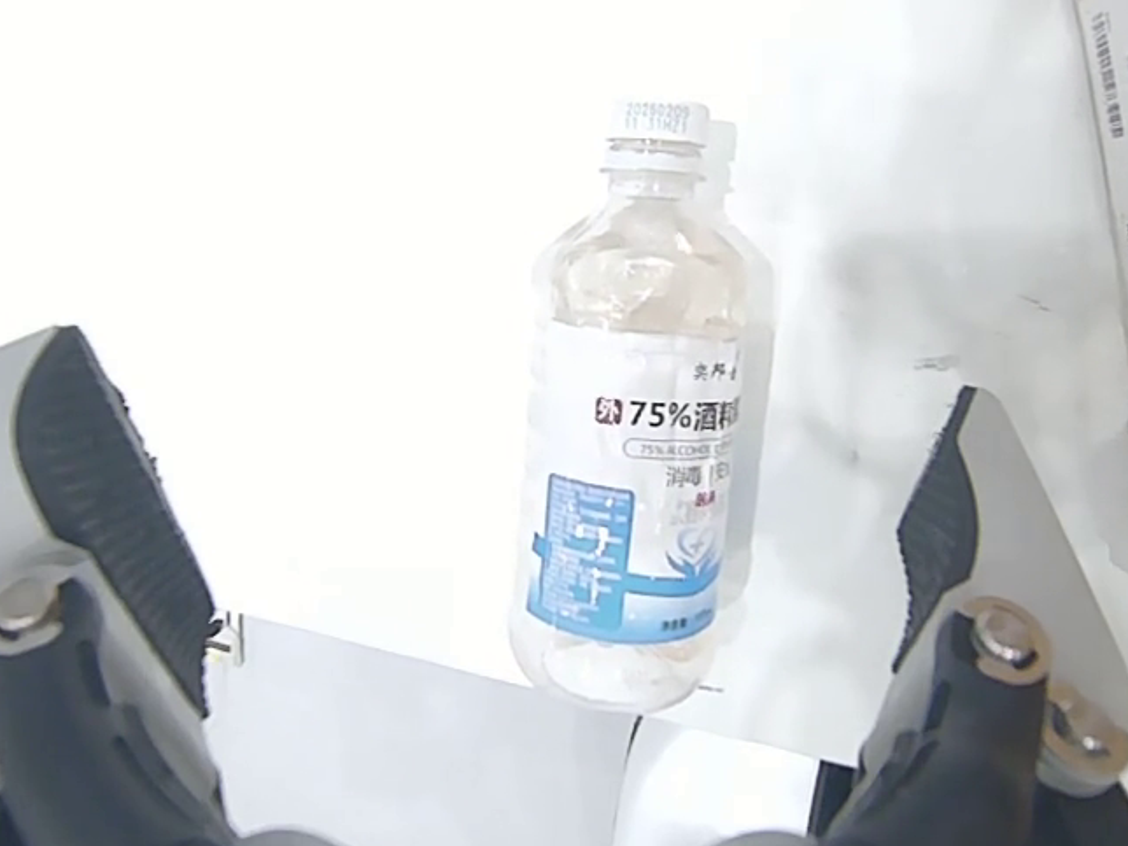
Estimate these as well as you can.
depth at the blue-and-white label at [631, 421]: 230 mm
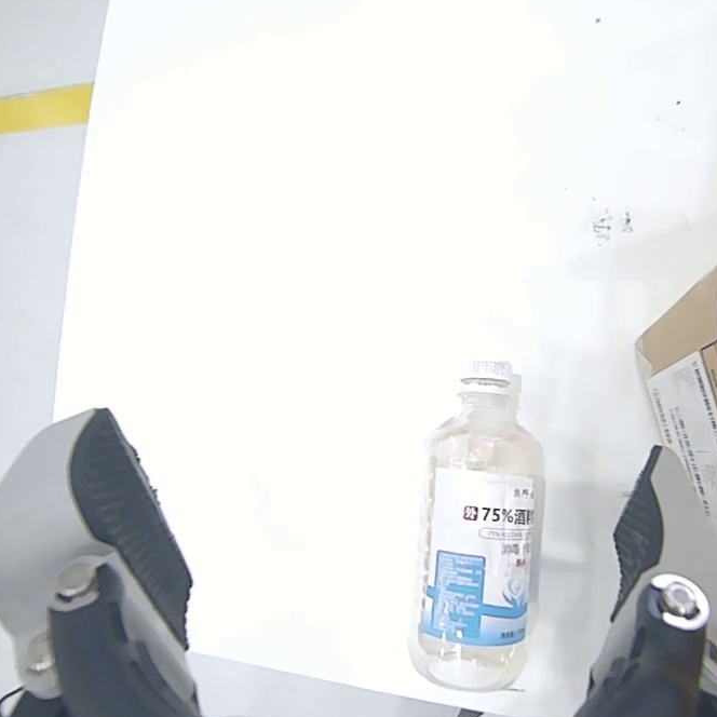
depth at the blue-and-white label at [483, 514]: 269 mm
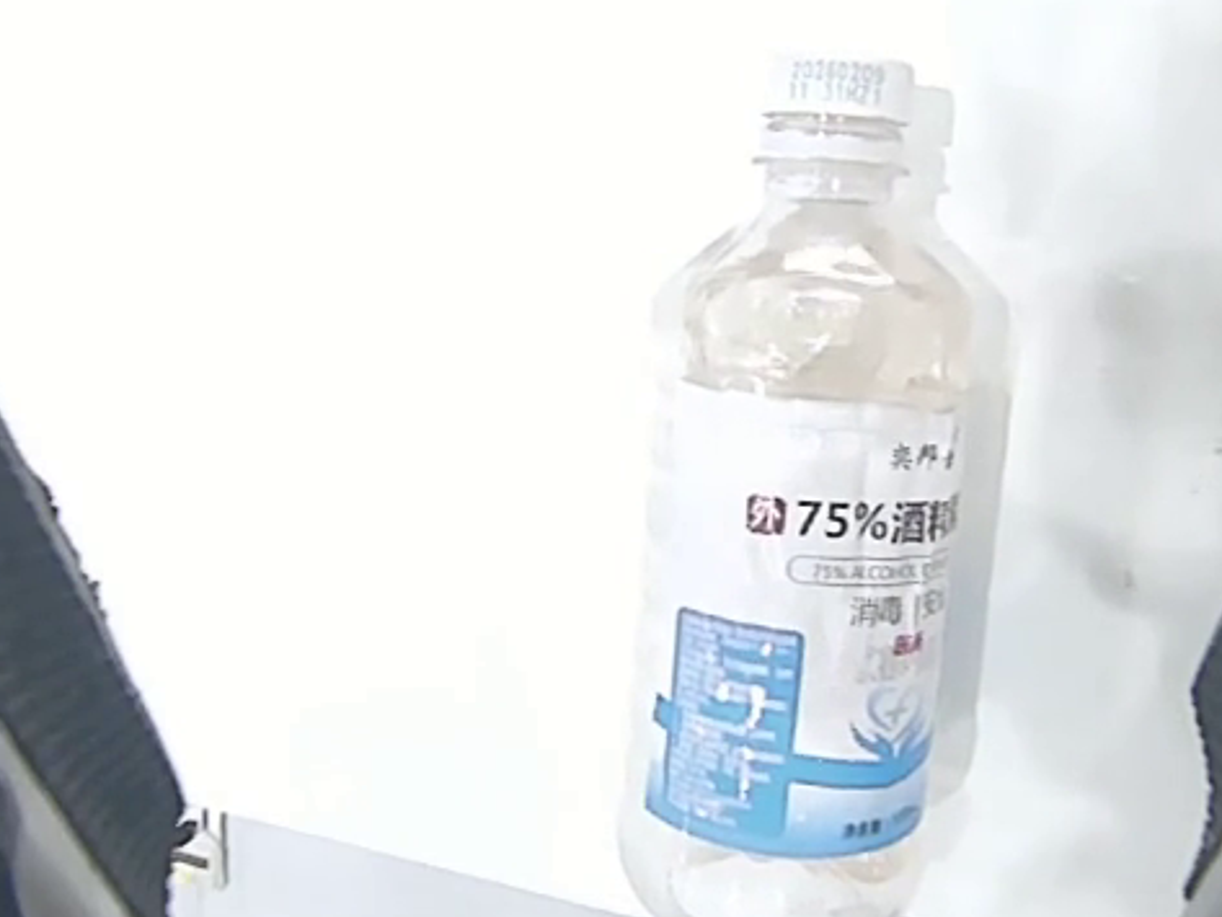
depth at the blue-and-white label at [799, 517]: 229 mm
